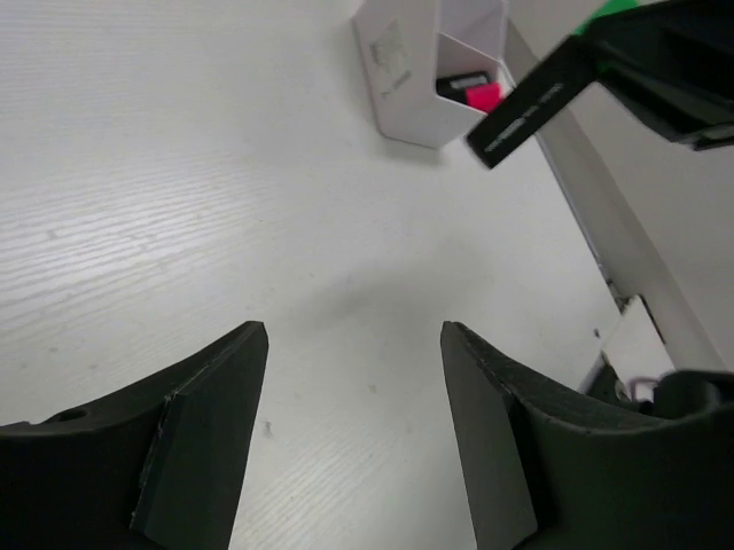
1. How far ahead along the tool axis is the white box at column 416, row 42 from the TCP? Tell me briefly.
31.9 centimetres along the approach axis.
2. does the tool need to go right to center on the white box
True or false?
true
